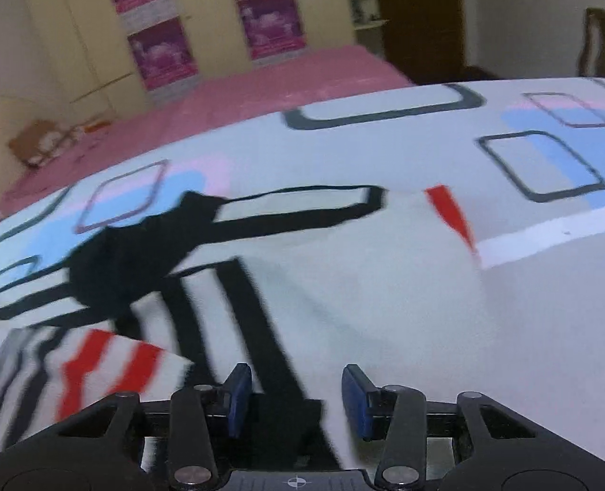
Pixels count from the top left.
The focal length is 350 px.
(1) What's the depth of point (x=65, y=42) in this frame?
Solution: 1642 millimeters.
(2) what depth is point (x=480, y=261) at
Solution: 194 millimeters.
(3) Where along the depth axis is point (x=298, y=120), counting from the camera?
Solution: 394 millimeters.
(4) Quick one: point (x=293, y=448) nearer the lens than point (x=174, y=365)?
Solution: Yes.
(5) Find the distance between point (x=293, y=448) and point (x=480, y=261).
Solution: 152 millimeters.
